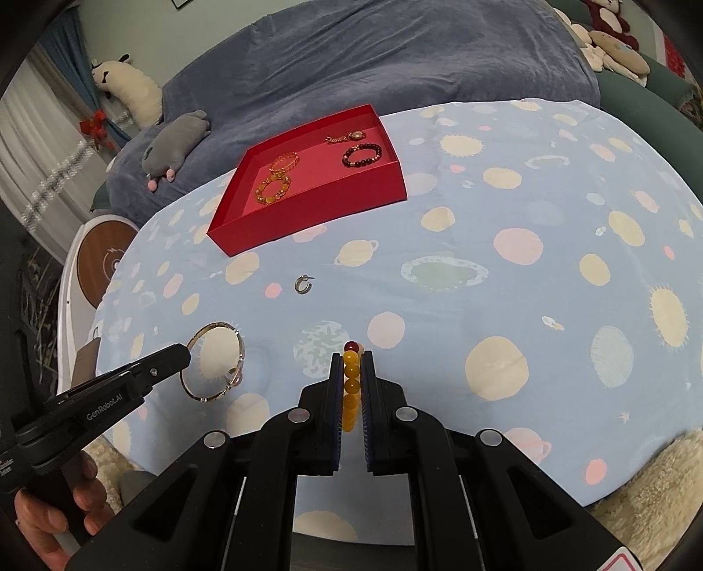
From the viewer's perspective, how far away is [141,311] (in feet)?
1.16

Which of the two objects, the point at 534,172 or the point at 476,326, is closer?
the point at 476,326

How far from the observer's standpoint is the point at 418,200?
274mm

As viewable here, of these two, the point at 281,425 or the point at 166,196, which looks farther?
the point at 166,196

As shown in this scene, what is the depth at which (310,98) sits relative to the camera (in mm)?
798

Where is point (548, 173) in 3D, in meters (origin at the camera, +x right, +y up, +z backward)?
(0.232, 0.146, -0.239)

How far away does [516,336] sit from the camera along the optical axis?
0.17 m

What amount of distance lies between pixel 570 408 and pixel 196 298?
0.40 m

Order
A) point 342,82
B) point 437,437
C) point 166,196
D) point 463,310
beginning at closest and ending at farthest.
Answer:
point 437,437 < point 463,310 < point 342,82 < point 166,196

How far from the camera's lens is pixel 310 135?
416 millimetres

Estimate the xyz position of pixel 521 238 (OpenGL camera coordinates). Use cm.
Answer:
(15.3, 5.2, -20.9)

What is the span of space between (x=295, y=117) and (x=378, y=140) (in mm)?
593

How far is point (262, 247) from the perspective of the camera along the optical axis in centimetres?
31.7

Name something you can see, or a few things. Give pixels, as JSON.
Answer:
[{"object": "yellow bead bracelet", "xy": [350, 386]}]

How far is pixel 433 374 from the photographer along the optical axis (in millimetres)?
178

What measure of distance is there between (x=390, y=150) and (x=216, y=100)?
1.38 m

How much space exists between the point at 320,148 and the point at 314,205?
0.709ft

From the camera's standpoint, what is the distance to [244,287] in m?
0.29
